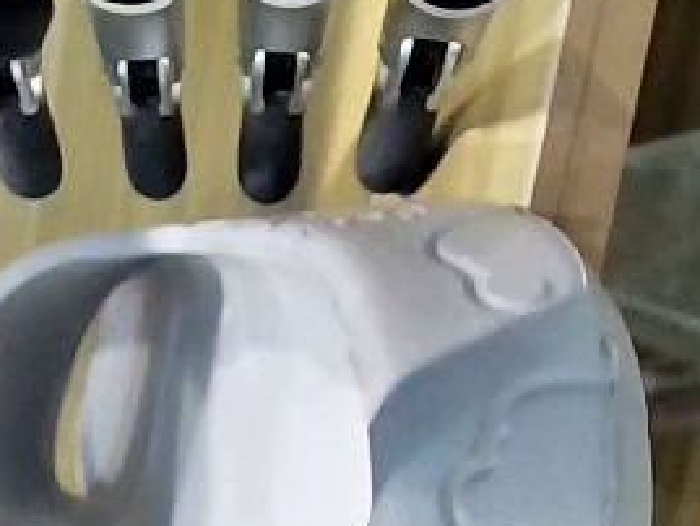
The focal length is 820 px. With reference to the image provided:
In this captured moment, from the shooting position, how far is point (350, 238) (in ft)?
0.36

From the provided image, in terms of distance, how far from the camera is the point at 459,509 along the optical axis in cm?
10.0

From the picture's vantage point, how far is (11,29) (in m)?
0.06

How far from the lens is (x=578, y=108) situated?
142 millimetres

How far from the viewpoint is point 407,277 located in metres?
0.10

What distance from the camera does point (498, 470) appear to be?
10.2cm

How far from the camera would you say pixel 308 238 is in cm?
11.1
